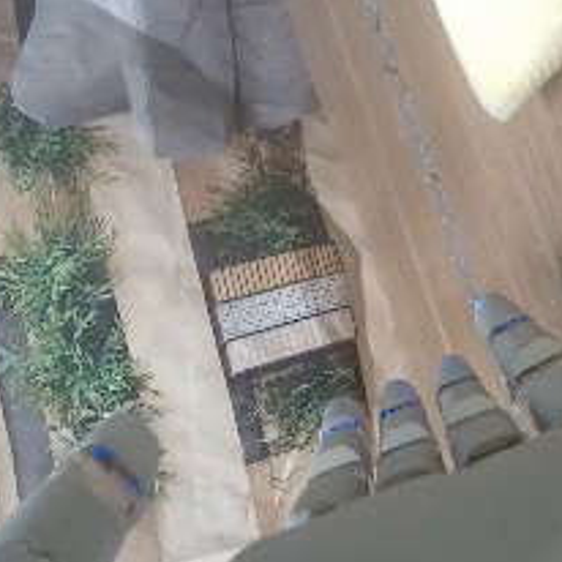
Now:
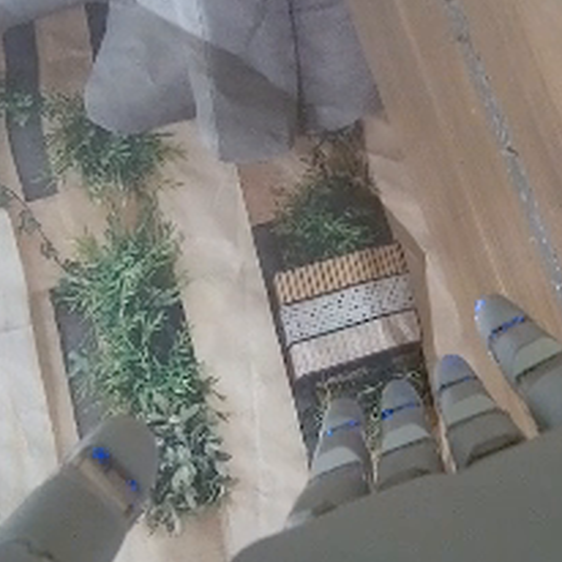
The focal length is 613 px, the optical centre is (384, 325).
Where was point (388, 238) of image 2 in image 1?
[324, 239]
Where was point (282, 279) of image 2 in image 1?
[218, 277]
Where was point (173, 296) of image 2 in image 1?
[106, 292]
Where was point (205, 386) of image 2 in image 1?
[140, 382]
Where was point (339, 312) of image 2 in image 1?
[276, 309]
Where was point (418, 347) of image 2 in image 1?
[352, 345]
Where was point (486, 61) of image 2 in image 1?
[411, 92]
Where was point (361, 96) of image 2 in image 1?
[299, 96]
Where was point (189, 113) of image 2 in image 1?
[123, 106]
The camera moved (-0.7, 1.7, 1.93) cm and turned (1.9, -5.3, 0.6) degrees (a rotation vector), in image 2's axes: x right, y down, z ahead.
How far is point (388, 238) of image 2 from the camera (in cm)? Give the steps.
Match in image 1: (324, 239)
Lens distortion: small, but non-square pixels can throw off triangulation
Depth ~ 55.4 cm
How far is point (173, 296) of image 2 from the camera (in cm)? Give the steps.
Match in image 1: (106, 292)
Lens distortion: small
Without the rotation = (106, 292) rotated by (-1.9, 5.3, -0.6) degrees = (172, 316)
Parallax in y = 316 - 296 = 20 px
Pixels from centre = 316 - 325 = -9 px
Depth = (focal length * move down - pixels from centre * move ahead) / parallax = (613 * 1.7 - (-9) * 1.93) / 20 = (1042.1 - (-17.37)) / 20 = 1059.47 / 20 = 53.0 cm
